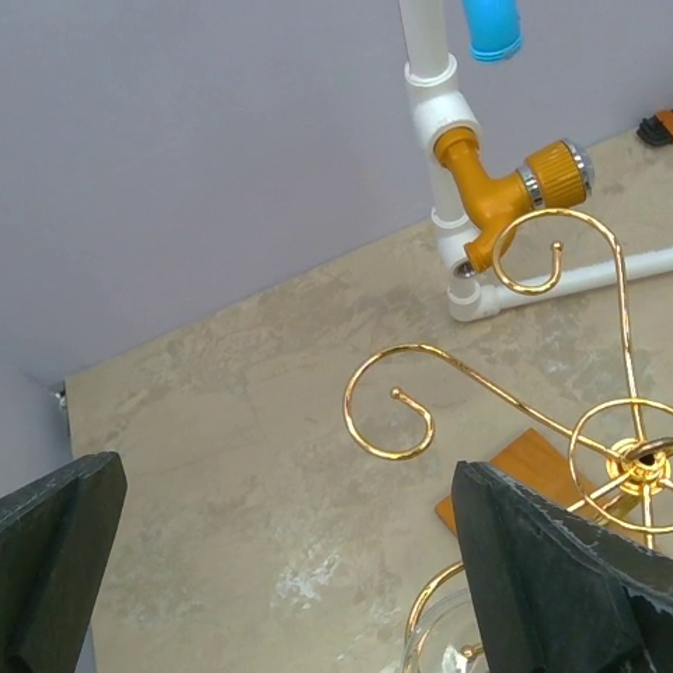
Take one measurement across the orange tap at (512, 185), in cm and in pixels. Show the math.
Real span ≈ 7.2 cm
Edge pixels: (462, 201), (589, 161)
Span in pixels = √((589 - 462)² + (201 - 161)²) = 133 px
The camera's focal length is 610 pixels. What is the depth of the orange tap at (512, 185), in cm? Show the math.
Depth = focal length × real span / span in pixels = 610 × 7.2 / 133 = 33.0 cm
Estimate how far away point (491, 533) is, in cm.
8.4
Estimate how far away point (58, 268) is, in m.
0.626
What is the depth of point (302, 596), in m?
0.564
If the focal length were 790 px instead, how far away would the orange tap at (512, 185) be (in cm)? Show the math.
Depth = focal length × real span / span in pixels = 790 × 7.2 / 133 = 42.8 cm
